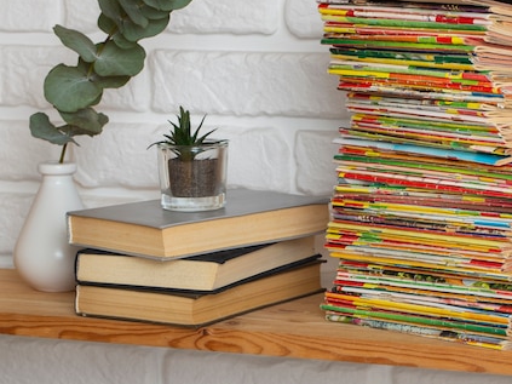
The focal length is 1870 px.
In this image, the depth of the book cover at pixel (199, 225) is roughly 150 centimeters.
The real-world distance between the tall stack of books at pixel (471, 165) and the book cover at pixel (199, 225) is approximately 23 centimeters.
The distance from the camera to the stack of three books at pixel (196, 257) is 149 centimeters.
